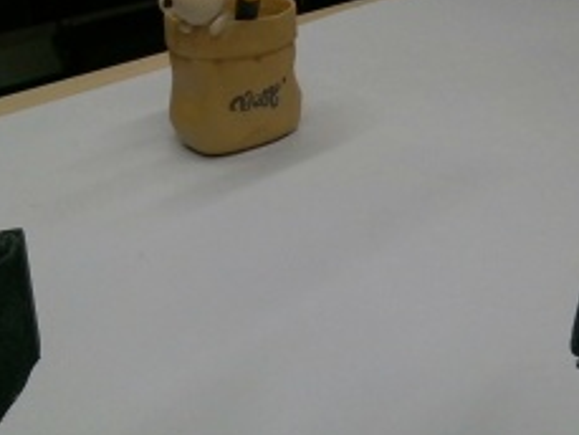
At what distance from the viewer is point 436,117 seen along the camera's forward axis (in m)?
0.372

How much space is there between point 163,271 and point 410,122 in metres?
0.201

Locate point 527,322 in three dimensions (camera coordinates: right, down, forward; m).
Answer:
(0.092, 0.041, 0.214)

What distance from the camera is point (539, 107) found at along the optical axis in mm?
379

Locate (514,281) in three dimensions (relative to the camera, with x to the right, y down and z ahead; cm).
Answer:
(9.5, 2.8, 23.4)

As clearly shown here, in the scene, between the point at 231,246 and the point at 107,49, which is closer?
the point at 231,246

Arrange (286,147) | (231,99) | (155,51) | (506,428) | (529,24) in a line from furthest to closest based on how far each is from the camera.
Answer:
1. (155,51)
2. (529,24)
3. (286,147)
4. (231,99)
5. (506,428)

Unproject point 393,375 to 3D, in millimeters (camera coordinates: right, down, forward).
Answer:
(37, 57, 195)

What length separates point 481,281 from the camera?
235mm

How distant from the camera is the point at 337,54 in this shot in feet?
1.581

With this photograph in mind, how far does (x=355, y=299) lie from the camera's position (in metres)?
0.228

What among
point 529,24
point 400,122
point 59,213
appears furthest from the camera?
point 529,24

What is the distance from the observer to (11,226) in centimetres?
28.2

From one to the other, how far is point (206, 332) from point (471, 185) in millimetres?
167

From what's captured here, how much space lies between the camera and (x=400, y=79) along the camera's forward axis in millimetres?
429

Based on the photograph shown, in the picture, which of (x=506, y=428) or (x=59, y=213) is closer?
(x=506, y=428)

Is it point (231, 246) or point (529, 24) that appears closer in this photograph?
point (231, 246)

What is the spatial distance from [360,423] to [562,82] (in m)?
0.337

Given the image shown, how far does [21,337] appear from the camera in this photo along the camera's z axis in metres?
0.084

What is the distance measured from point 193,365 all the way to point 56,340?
0.059 meters

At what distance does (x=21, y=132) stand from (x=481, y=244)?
0.313m

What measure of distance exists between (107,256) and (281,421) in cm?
12.5

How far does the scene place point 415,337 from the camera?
0.209 meters
